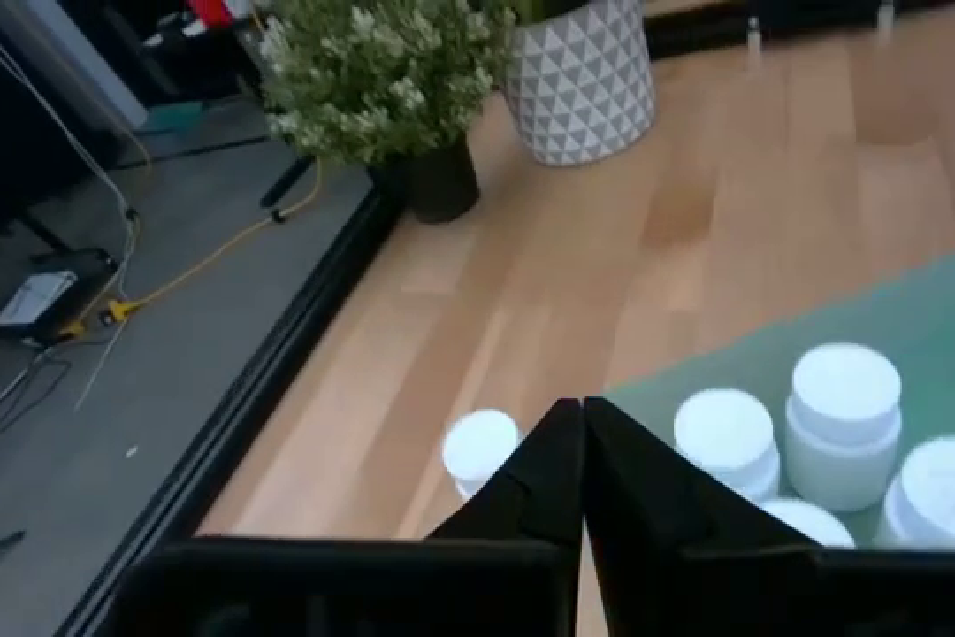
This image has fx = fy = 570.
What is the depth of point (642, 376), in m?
0.33
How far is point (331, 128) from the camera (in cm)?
40.3
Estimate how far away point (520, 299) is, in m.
0.41
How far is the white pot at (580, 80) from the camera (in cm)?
47.6
